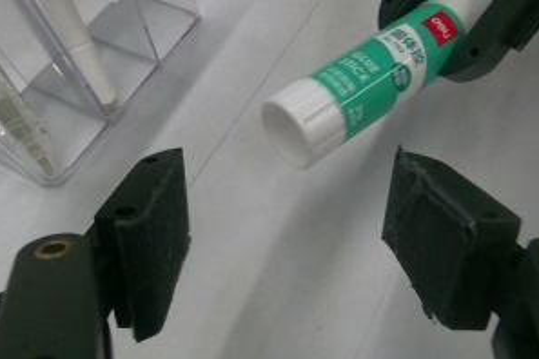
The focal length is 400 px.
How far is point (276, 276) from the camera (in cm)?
15.5
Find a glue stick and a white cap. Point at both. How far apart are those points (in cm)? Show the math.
Glue stick: pixel (333, 104), depth ≈ 11.6 cm
White cap: pixel (302, 120), depth ≈ 11.3 cm
Offset across the image ≈ 1.1 cm
Depth offset = 11.6 - 11.3 = 0.3 cm
Distance = √(offset across the image² + depth offset²) = √(1.1² + 0.3²) = 1.1 cm
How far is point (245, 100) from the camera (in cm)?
19.2
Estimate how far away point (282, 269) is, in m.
0.16
